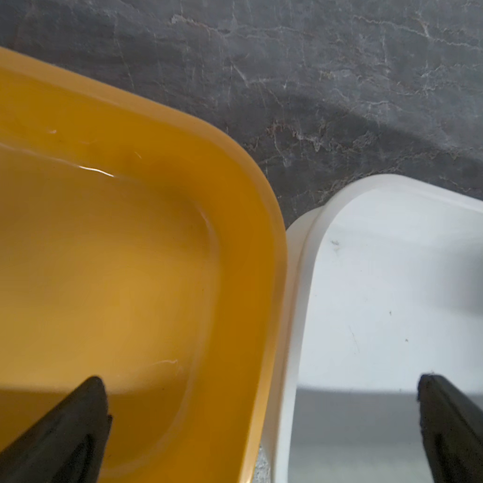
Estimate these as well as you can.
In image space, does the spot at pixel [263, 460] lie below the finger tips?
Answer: yes
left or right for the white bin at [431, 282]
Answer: right
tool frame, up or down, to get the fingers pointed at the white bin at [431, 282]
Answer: down
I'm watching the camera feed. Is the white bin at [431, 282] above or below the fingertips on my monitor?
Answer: above
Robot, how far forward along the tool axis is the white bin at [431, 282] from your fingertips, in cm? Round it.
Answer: 12
